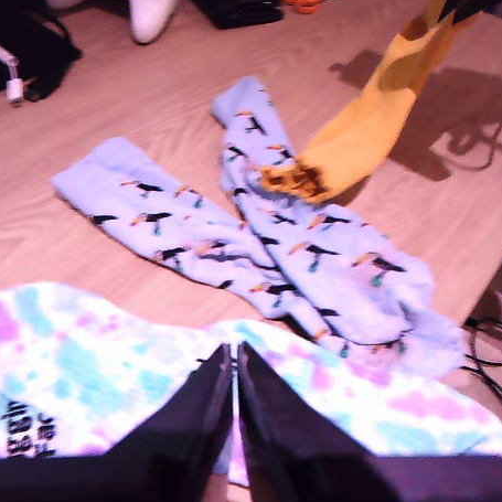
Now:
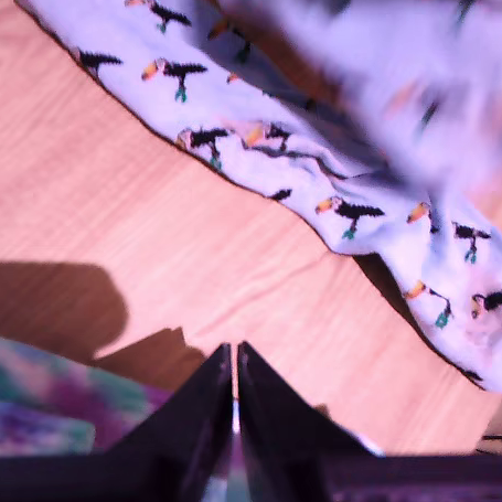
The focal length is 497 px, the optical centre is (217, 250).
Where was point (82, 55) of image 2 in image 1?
[94, 217]
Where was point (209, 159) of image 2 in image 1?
[174, 267]
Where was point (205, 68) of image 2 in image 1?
[171, 214]
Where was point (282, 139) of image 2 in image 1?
[221, 248]
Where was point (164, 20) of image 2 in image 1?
[146, 191]
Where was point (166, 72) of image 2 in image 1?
[146, 220]
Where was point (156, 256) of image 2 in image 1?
[136, 330]
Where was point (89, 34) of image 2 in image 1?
[99, 205]
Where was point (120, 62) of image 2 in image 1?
[117, 218]
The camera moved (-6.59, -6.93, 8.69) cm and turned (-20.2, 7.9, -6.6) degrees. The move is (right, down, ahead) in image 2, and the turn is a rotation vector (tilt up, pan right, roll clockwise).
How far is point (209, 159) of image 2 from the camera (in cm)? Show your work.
Match in image 1: (174, 267)
Lens distortion: small
Corrected for the turn = (174, 267) rotated by (20.2, -7.9, 6.6) degrees = (108, 75)
Parallax in x = 108 - 209 = -101 px
Pixels from centre = 108 - 217 = -109 px
Depth = (focal length * move right - pixels from centre * move ahead) / parallax = (497 * (-6.59) - (-109) * 8.69) / (-101) = (-3275.23 - (-947.21)) / (-101) = -2328.02 / (-101) = 23.0 cm
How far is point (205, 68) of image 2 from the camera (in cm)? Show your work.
Match in image 1: (171, 214)
Lens distortion: small
Corrected for the turn = (171, 214) rotated by (20.2, -7.9, 6.6) degrees = (108, 12)
Parallax in x = 108 - 205 = -97 px
Pixels from centre = 108 - 217 = -109 px
Depth = (focal length * move right - pixels from centre * move ahead) / parallax = (497 * (-6.59) - (-109) * 8.69) / (-97) = (-3275.23 - (-947.21)) / (-97) = -2328.02 / (-97) = 24.0 cm
